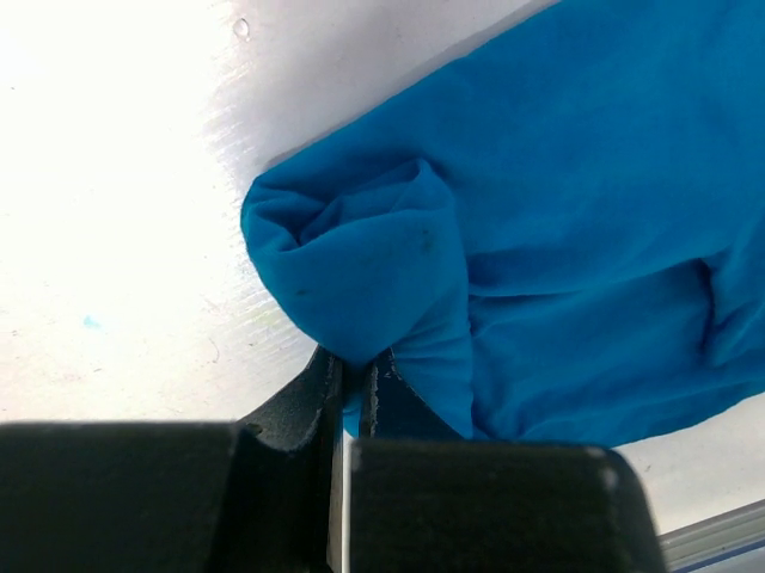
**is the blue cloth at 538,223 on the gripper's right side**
yes

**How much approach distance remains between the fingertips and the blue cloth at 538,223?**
0.028 m

